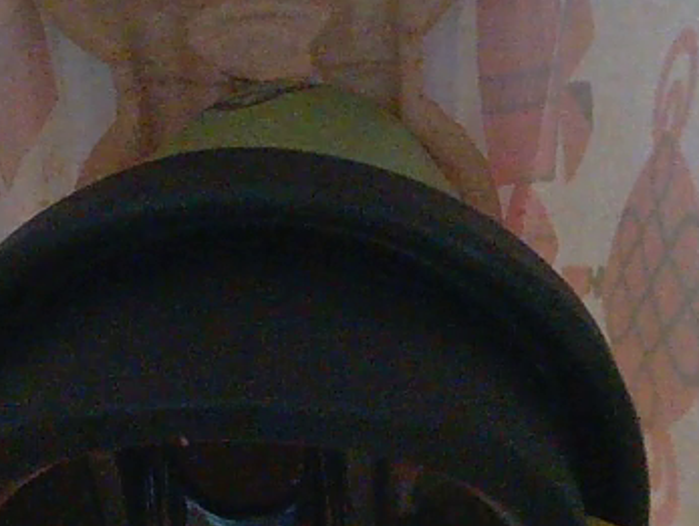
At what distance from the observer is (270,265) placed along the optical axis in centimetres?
7.6

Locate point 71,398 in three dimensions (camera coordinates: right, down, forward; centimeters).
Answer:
(-2.3, 1.1, 6.4)

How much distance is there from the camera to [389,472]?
0.239 ft

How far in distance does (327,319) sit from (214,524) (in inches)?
1.04

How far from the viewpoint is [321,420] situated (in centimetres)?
6.1

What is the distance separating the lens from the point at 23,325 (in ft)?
0.25

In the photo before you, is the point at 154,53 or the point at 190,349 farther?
the point at 154,53

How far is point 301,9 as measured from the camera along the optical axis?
17.7 cm

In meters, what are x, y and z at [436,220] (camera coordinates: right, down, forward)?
(0.008, -0.004, 0.078)

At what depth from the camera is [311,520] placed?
7.9cm

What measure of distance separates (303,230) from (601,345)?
0.03 metres

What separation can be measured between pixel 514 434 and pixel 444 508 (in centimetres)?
1.1

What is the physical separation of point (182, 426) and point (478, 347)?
0.099 feet

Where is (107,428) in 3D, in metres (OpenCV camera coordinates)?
(-0.020, 0.013, 0.062)

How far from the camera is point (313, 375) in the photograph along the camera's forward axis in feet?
0.21

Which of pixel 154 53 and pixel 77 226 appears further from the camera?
pixel 154 53

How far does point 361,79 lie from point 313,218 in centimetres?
11.2

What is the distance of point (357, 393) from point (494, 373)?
17 millimetres

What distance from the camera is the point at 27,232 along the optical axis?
0.249ft

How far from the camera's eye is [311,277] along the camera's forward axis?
75mm

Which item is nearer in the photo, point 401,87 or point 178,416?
point 178,416
